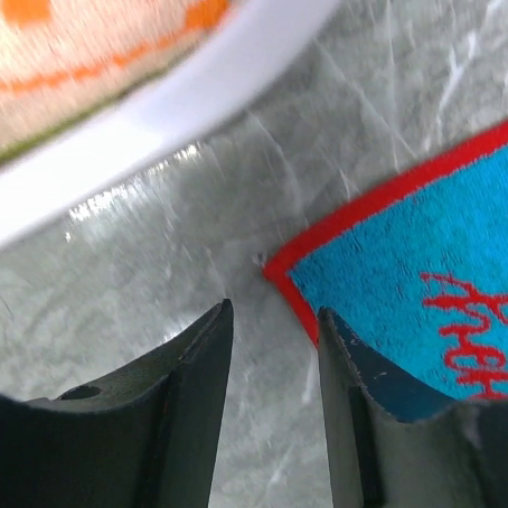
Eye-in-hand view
Input: What's the horizontal offset of the towel at pixel (28, 59) from the tool tip in this view?
Output: Roughly 4.8 centimetres left for the towel at pixel (28, 59).
Input: How far ahead, along the approach direction, is the towel at pixel (28, 59) from the gripper fingers?
Output: 0.7 centimetres along the approach axis.
